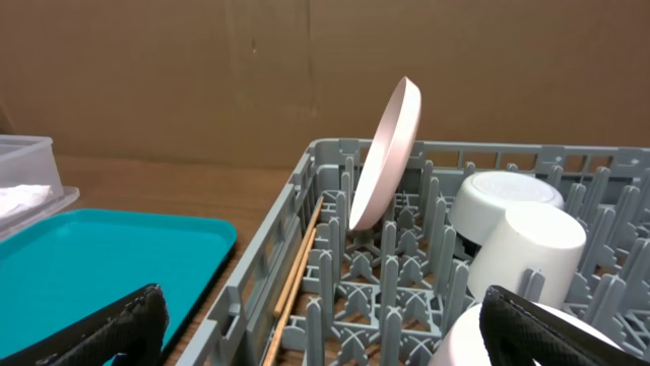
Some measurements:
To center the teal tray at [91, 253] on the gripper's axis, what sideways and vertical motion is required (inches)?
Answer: 11.8 left, 7.4 down
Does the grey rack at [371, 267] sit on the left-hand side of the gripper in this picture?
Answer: No.
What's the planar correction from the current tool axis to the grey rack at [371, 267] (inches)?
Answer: 2.0 right, 6.2 down
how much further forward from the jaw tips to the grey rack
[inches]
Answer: 8.3
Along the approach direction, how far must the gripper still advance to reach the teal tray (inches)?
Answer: 10.7
